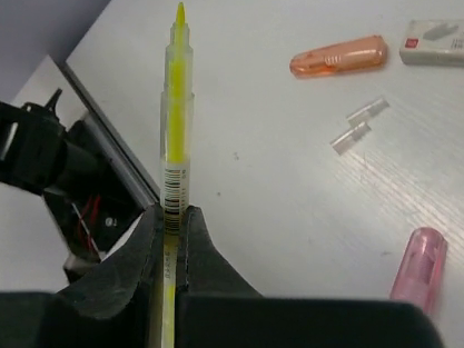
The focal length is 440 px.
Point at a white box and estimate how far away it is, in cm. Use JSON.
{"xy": [442, 41], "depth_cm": 32.5}
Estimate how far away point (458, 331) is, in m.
0.270
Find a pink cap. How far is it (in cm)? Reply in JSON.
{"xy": [416, 267], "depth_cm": 28.8}
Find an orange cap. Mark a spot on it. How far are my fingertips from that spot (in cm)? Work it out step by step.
Where the fingertips would meet: pixel (174, 218), depth ≈ 14.9 cm
Orange cap: pixel (339, 57), depth ≈ 37.7 cm
Forward = object depth - fingertip depth = 37.7 - 14.9 = 22.8 cm
Right of the fingertips ≈ 13.4 cm
Down from the fingertips ≈ -11.0 cm
Distance = sqrt(forward^2 + right^2 + down^2) = sqrt(22.8^2 + 13.4^2 + (-11.0)^2) = 28.6 cm
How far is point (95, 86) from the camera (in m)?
0.619
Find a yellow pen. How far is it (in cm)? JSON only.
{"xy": [176, 99], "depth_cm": 12.7}
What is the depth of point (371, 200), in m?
0.332
